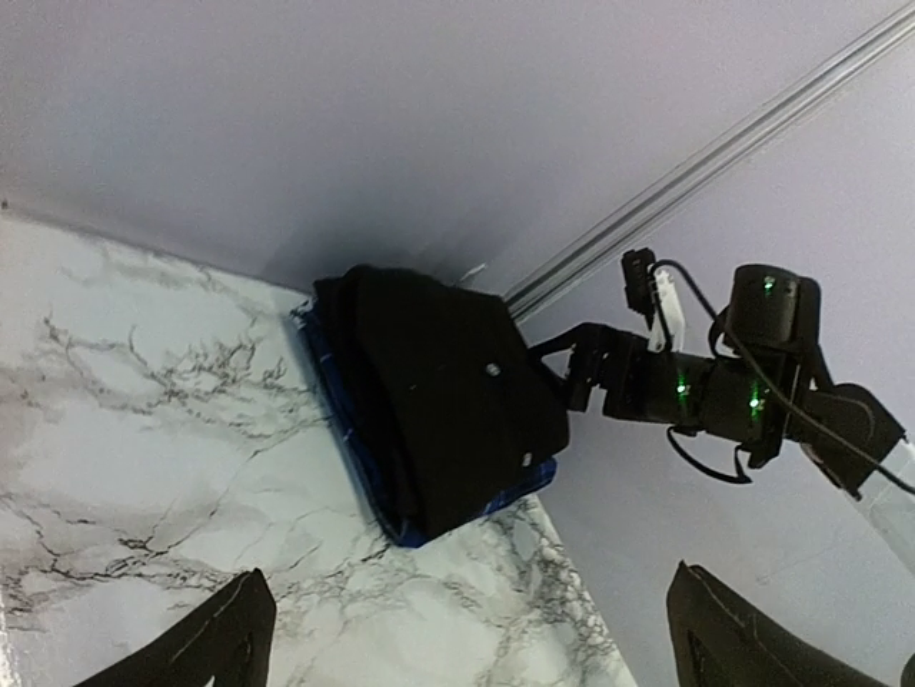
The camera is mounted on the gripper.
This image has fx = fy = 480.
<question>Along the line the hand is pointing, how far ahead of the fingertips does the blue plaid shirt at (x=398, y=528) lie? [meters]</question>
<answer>0.164 m</answer>
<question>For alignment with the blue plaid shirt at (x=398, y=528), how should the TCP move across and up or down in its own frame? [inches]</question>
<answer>1.8 in left, 5.7 in down</answer>
